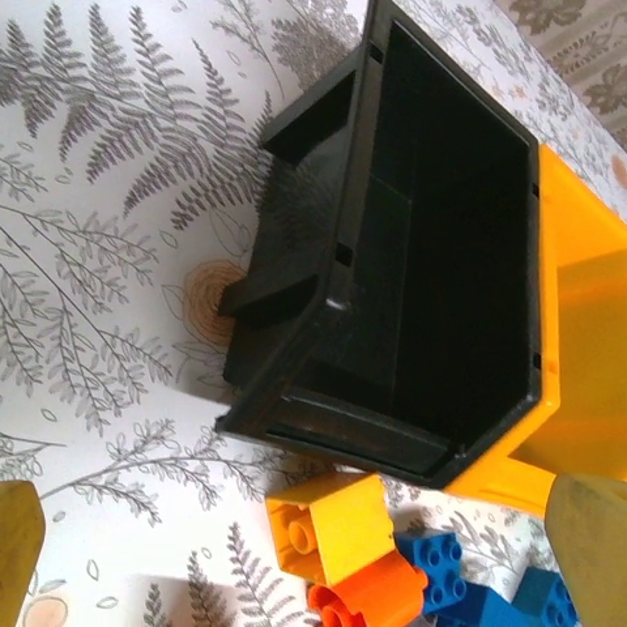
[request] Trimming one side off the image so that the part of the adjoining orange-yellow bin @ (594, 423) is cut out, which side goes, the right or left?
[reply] Right.
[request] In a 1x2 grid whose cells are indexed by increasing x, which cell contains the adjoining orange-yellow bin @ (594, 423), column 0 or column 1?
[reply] Column 1.
